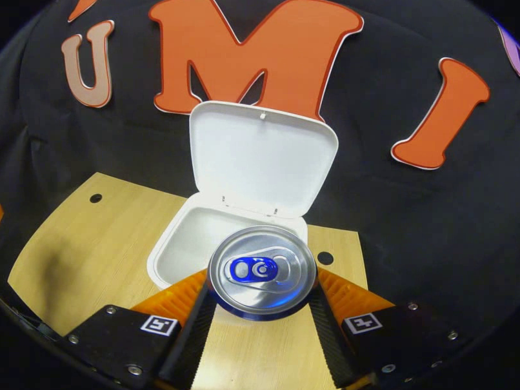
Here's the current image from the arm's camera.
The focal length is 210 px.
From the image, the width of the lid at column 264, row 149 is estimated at 18.7cm.
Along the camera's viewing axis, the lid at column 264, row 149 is 24.9cm out.
